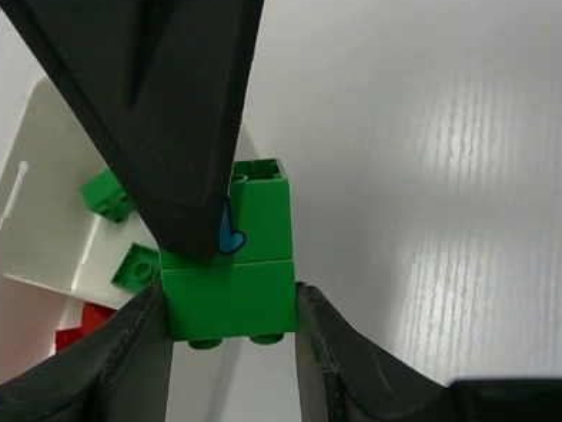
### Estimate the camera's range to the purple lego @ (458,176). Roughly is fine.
Not in the image

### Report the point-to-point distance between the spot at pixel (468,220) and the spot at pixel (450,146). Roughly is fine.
0.05 meters

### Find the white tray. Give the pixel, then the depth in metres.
(40,223), 0.35 meters

